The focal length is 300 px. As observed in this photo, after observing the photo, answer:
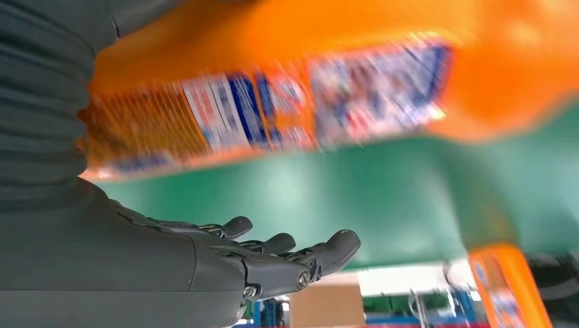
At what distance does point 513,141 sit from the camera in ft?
0.809

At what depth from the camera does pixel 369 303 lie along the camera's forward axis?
6.168 ft

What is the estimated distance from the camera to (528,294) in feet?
1.480

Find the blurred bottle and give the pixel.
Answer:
(307, 89)
